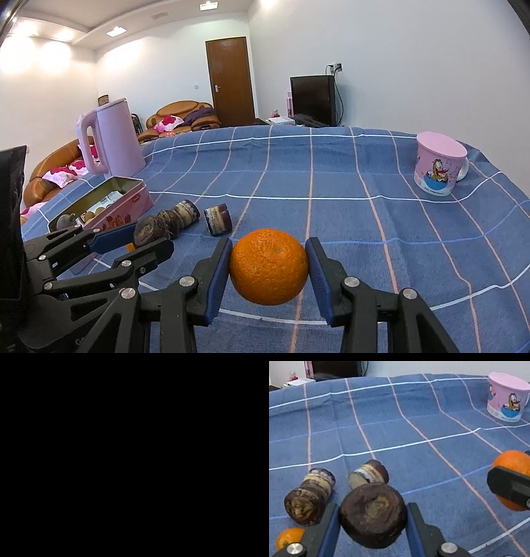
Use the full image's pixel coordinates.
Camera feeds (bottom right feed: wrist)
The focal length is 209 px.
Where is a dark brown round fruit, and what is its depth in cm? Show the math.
Pixel: (373, 520)
Edge pixels: (346, 495), (400, 533)
Span in pixels = sqrt((400 - 346)**2 + (533 - 495)**2) = 66 px
True span ~ 3.6 cm
Depth = focal length * true span / span in pixels = 209 * 3.6 / 66 = 11.4 cm
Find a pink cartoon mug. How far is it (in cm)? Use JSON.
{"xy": [507, 398], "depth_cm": 34.5}
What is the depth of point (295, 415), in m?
0.379
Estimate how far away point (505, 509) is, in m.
0.184
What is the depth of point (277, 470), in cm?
26.8
